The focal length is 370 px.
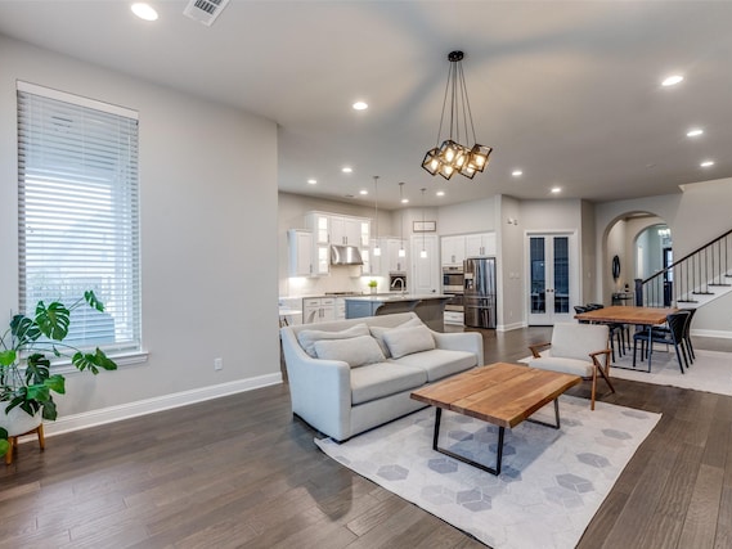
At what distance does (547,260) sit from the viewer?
30.0ft

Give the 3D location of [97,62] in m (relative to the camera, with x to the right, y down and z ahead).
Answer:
(-2.39, -1.89, 3.39)

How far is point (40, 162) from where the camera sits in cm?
320

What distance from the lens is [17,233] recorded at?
307 centimetres

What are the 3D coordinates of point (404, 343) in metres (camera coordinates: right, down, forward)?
(0.42, 0.74, 3.96)

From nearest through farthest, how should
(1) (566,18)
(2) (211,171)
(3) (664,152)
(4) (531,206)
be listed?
(1) (566,18) → (2) (211,171) → (3) (664,152) → (4) (531,206)

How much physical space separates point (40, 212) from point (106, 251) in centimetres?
54

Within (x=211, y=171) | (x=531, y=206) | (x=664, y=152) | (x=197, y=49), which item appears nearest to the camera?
(x=197, y=49)

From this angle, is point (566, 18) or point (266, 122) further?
point (266, 122)

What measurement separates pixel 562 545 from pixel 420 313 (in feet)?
15.3

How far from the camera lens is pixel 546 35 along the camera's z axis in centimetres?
288

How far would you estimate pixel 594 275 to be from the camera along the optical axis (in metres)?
9.51

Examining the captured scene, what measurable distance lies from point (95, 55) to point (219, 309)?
2526 millimetres

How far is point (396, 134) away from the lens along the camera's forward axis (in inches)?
196

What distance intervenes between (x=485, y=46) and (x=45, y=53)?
369 centimetres

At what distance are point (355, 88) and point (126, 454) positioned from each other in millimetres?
3748

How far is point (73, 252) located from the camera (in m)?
3.35

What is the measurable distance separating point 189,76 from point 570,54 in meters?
3.47

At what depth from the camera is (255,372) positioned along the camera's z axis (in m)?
4.38

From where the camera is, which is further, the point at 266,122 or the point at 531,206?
the point at 531,206

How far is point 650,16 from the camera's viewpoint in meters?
2.64

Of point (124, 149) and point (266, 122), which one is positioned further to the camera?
point (266, 122)

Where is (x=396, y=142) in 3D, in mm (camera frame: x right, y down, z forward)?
(447, -1885, 5253)
